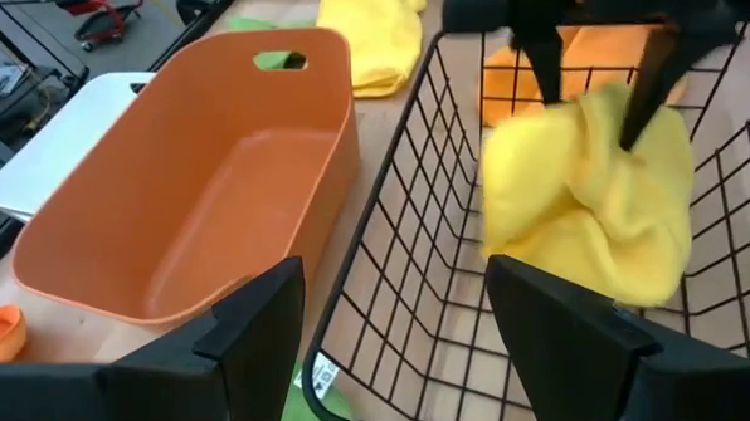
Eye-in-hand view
Q1. How far apart are the jaw tips and the green towel at (269,59)? Answer in centimetres. No need to be exact. Digits only.
A1. 37

Q2. Is the yellow towel at (585,201) beyond where the jaws end up after a 20 cm advance along their pointing direction?
A2. no

